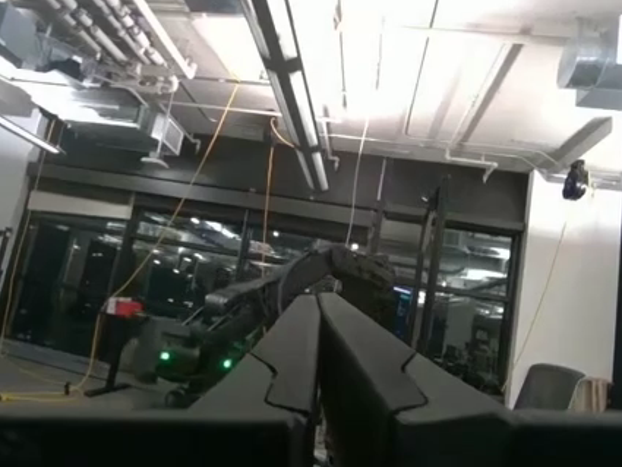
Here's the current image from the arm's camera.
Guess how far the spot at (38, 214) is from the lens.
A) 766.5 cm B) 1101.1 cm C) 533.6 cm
C
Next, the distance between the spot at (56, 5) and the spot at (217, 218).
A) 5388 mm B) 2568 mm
B
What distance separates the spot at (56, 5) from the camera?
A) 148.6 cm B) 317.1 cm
B
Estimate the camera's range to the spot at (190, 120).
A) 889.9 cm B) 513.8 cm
B
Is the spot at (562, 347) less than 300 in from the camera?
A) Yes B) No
A
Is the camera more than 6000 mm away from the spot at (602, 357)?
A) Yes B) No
B
